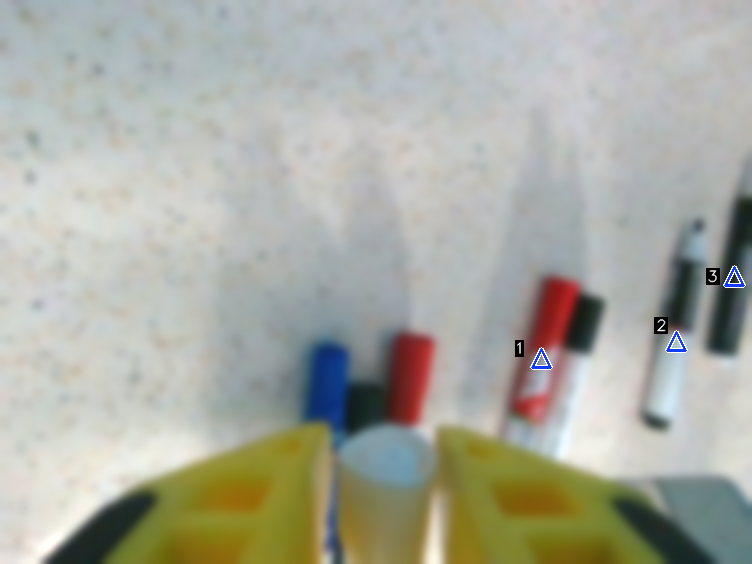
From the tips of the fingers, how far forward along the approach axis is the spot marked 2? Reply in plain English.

About 0.168 m.

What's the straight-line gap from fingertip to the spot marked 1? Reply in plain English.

The gap is 0.161 m.

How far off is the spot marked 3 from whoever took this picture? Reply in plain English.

The camera is 0.296 m from the spot marked 3.

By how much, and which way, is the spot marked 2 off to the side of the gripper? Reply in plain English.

About 0.181 m to the right.

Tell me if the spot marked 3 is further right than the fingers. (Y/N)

Y

